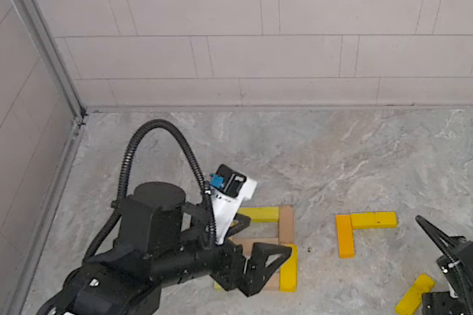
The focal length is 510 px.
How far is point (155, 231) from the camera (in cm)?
53.5
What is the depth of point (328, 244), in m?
0.998
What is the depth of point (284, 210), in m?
1.033
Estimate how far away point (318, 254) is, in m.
0.989
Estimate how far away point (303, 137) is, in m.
1.175
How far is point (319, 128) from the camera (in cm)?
119.7
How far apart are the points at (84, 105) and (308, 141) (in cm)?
55.3
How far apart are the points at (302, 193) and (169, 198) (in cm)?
53.3
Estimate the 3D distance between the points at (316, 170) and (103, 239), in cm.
61.1
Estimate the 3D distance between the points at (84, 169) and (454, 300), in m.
0.799
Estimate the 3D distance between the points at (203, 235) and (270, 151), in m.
0.535
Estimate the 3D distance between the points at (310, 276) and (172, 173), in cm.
37.5
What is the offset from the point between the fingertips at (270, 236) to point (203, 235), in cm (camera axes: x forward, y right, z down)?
-8.6, -7.8, -1.6
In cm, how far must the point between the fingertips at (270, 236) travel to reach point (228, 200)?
12.2
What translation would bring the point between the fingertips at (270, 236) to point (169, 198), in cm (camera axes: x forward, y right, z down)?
-16.0, -10.1, -6.9
